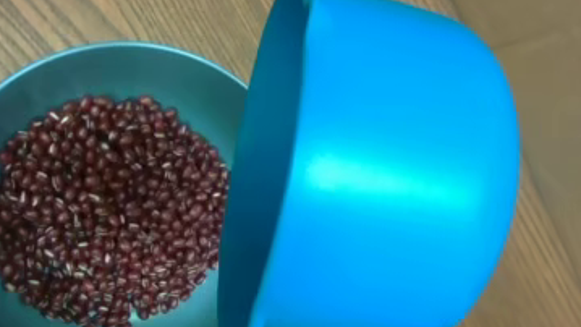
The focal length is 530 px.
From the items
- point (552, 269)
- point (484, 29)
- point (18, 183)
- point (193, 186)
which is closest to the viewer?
point (18, 183)

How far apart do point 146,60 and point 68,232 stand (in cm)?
9.2

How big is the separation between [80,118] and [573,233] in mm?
445

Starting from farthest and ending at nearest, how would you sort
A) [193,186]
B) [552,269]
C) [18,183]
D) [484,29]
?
[552,269] > [484,29] > [193,186] > [18,183]

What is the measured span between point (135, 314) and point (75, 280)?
3.9 cm

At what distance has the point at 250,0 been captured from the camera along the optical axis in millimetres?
360

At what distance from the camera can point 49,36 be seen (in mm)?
297

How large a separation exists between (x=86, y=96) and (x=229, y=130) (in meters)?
0.072

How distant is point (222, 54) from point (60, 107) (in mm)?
129

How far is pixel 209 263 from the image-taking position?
0.287 metres

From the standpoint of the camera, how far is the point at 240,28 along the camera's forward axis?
35.6cm

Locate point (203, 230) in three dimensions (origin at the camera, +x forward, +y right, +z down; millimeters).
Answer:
(279, -47, 36)

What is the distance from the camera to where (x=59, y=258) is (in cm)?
24.9

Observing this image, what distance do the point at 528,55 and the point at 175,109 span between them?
0.322 m

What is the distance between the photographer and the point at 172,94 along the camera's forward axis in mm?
265

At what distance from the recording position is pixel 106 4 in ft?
1.028

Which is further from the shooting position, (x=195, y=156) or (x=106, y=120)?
(x=195, y=156)

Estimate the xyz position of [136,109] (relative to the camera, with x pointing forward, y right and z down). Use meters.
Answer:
(0.265, -0.079, -0.028)

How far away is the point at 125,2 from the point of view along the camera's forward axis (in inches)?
12.57

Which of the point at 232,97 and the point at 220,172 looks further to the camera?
the point at 220,172

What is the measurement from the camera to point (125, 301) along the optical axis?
0.266 metres

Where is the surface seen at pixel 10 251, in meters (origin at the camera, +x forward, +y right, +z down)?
(0.239, -0.134, 0.042)

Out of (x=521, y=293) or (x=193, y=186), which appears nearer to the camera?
(x=193, y=186)
